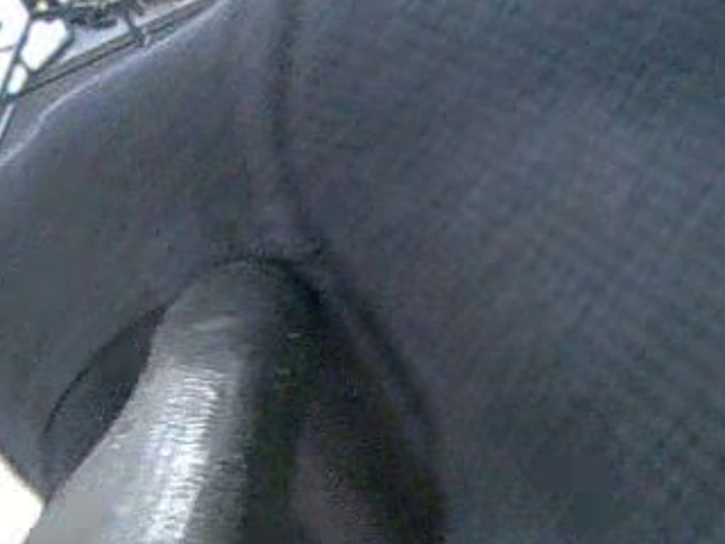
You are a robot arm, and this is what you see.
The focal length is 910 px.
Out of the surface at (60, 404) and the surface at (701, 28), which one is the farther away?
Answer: surface at (60, 404)
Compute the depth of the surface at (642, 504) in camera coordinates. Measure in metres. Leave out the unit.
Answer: 0.06
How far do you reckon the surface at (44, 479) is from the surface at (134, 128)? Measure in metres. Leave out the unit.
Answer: 0.05
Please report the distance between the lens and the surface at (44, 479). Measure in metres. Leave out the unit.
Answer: 0.13
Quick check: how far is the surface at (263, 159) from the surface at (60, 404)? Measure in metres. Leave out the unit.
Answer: 0.05
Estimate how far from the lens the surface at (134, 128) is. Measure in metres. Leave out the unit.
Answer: 0.11
